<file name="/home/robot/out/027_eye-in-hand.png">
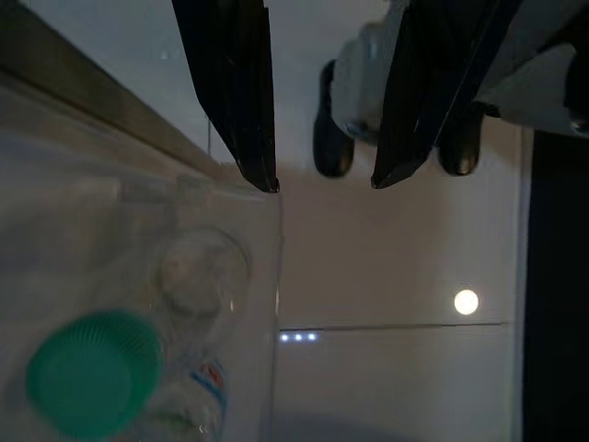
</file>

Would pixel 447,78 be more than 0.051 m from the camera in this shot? Yes
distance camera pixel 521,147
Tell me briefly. The z-distance from the camera to pixel 521,147 is 0.659 m.
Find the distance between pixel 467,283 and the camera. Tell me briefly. The distance from the camera to pixel 467,283 is 0.677 m.
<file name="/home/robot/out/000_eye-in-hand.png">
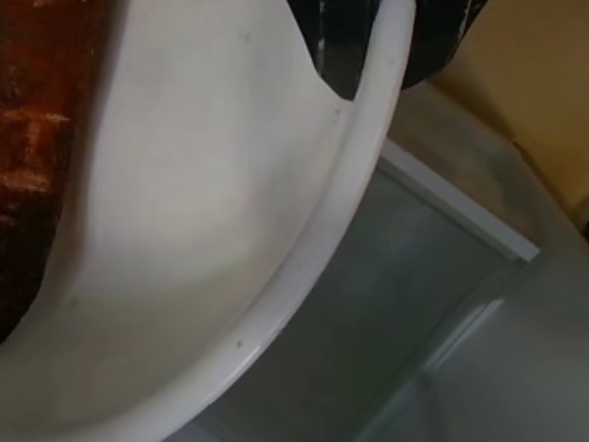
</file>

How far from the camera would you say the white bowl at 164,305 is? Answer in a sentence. The range from the camera to the white bowl at 164,305 is 0.127 m.
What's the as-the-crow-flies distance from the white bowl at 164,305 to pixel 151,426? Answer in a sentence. The 3D distance between the white bowl at 164,305 and pixel 151,426 comes to 0.041 m.
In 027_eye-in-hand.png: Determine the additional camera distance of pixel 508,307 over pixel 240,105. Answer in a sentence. The front-to-back separation from pixel 240,105 back to pixel 508,307 is 0.612 m.
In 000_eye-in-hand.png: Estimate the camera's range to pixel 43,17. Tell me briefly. The photo places pixel 43,17 at a depth of 0.131 m.
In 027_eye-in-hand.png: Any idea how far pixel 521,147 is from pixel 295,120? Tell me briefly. The Euclidean distance from pixel 521,147 to pixel 295,120 measures 0.418 m.
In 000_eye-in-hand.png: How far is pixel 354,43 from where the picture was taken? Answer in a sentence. From where the picture was taken, pixel 354,43 is about 0.078 m away.
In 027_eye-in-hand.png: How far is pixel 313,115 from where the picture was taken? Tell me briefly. Looking through the camera, pixel 313,115 is about 0.625 m away.
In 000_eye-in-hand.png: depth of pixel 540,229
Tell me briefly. Pixel 540,229 is at a depth of 0.466 m.
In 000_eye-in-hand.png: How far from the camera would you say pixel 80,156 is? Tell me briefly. The z-distance from the camera to pixel 80,156 is 0.148 m.
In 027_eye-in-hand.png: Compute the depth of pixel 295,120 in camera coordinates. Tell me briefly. The camera is separated from pixel 295,120 by 0.620 m.
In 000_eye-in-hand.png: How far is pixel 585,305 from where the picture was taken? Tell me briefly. In camera coordinates, pixel 585,305 has a depth of 0.369 m.
